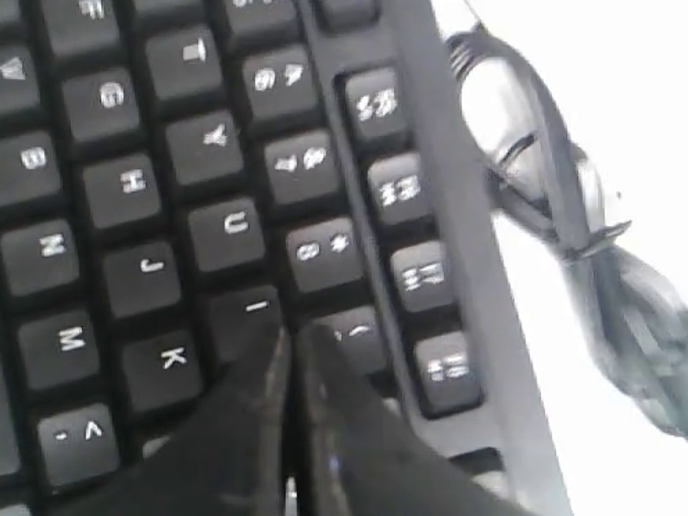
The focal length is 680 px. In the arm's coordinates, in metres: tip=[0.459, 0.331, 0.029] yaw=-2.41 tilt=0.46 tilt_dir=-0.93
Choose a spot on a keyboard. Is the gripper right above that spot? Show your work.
Keyboard: pixel (144, 139)
Going straight down, the gripper lands at: (285, 393)
Gap right in the image ≈ -0.030 m
Gap up in the image ≈ 0.053 m
Image right, in the arm's axes = (cos(yaw), sin(yaw)) = (cos(-2.41), sin(-2.41)) = (-0.744, -0.668)
Image up, in the arm's axes = (-sin(yaw), cos(yaw)) = (0.668, -0.744)
Move = gap right × image right + gap up × image up = -0.030 × (-0.744, -0.668) + 0.053 × (0.668, -0.744) = (0.058, -0.019) m
New position = tip + move = (0.459, 0.331) + (0.058, -0.019) = (0.517, 0.312) m
Distance to move = √(0.058² + (-0.019)²) = 0.061 m
Lined up (within 0.02 m)? 0.061 ≥ 0.02, so no
